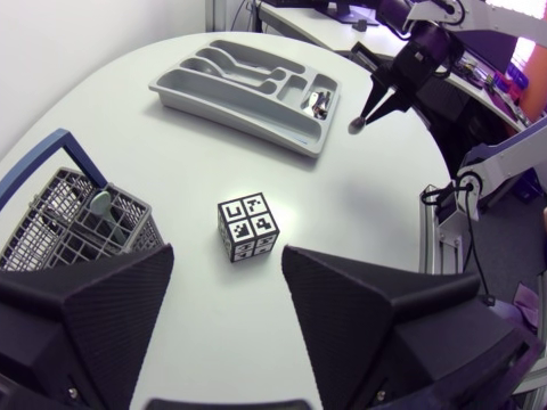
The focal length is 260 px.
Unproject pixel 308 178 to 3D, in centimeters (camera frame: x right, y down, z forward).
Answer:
(6.0, -4.5, 43.7)

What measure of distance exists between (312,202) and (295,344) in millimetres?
218

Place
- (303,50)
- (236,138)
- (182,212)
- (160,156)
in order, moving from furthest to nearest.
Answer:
(303,50)
(236,138)
(160,156)
(182,212)

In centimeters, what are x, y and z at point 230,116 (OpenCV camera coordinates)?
(-7.1, -15.3, 42.5)

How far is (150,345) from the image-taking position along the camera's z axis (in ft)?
0.851

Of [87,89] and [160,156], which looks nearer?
[160,156]

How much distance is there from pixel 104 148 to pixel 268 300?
39.2 cm

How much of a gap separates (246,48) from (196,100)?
279 millimetres

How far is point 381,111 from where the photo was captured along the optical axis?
0.324 meters

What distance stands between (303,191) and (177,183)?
0.205 meters

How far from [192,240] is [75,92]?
1.757ft

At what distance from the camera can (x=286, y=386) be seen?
264mm

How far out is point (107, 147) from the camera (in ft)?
1.320

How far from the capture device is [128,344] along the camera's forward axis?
0.060m

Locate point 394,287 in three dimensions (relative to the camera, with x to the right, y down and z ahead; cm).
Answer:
(2.8, 1.9, 5.3)

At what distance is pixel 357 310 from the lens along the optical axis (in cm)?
5.8

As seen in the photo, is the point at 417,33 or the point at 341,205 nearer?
the point at 417,33

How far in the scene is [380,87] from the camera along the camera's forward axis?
308mm

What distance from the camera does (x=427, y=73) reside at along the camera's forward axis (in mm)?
240

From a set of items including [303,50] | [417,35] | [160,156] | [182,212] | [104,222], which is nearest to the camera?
[104,222]

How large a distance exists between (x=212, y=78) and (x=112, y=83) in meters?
0.293

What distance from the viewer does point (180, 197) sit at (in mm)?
376

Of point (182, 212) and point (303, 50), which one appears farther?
point (303, 50)
